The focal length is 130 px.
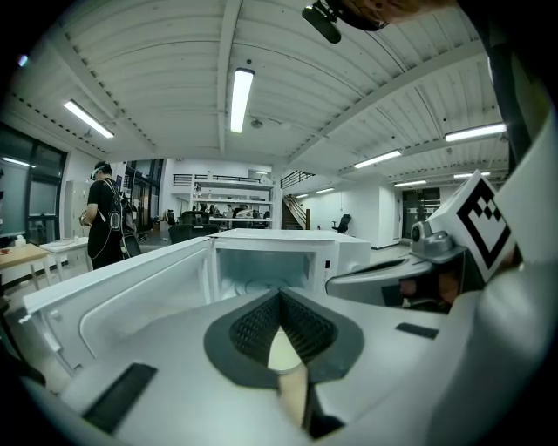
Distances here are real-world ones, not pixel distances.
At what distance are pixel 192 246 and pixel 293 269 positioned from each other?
0.448 meters

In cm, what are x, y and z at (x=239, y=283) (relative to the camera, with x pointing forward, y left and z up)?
(48.1, 15.0, -23.7)

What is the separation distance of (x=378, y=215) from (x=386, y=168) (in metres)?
1.653

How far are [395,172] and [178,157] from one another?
7019 millimetres

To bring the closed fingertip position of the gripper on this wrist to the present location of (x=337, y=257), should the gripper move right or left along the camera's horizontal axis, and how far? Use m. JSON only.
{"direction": "right", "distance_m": 0.147}

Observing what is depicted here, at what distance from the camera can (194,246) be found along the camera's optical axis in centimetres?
25.5

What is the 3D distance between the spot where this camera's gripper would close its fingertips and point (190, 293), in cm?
25.9

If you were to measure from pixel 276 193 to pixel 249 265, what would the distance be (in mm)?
3213

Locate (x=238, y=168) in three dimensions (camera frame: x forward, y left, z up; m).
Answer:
(4.907, 1.558, 2.186)

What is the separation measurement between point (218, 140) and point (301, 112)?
2046mm

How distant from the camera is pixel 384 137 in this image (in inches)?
84.07

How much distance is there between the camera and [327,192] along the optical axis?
5295 millimetres

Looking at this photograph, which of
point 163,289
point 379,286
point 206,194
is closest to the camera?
point 379,286

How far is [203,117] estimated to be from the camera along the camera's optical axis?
1.862m

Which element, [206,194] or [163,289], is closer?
[163,289]

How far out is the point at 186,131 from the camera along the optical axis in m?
2.200

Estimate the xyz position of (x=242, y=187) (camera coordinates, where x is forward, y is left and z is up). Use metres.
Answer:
(3.208, 0.879, 0.903)

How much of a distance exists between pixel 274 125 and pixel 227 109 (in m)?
0.979

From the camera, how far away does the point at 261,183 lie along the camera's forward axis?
3148 millimetres

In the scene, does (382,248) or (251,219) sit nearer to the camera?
(251,219)

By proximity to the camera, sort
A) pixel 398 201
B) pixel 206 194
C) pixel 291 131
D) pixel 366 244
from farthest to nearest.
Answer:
pixel 398 201 > pixel 206 194 > pixel 291 131 > pixel 366 244

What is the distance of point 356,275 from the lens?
115 millimetres

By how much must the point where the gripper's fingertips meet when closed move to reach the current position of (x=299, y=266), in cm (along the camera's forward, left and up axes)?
(46.1, -9.0, -13.9)

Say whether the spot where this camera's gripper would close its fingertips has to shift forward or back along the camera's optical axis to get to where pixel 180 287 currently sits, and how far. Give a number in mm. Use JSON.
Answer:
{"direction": "forward", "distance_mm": 96}

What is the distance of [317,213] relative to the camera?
559.1 cm

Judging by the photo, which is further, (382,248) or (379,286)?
(382,248)

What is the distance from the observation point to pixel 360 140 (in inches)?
97.74
